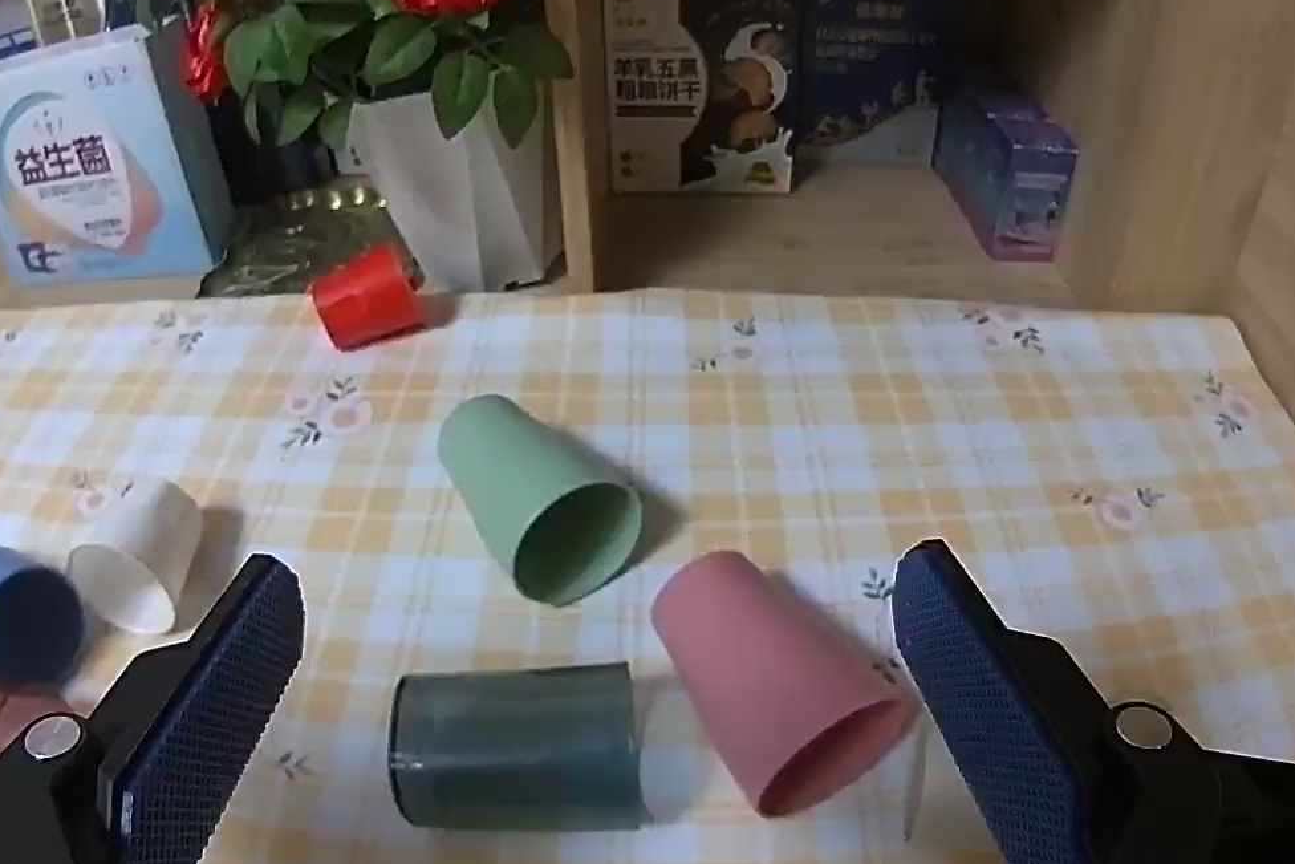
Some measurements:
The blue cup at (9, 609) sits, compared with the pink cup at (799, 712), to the left in the photo.
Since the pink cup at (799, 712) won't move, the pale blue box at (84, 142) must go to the right in the image to meet it.
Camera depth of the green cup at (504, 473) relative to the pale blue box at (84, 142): closer.
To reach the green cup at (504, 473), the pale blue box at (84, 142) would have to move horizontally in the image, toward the right.
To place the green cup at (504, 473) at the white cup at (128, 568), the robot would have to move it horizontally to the left in the image.
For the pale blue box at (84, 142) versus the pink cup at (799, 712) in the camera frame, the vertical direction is up.
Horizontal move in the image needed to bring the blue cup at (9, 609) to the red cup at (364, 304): right.
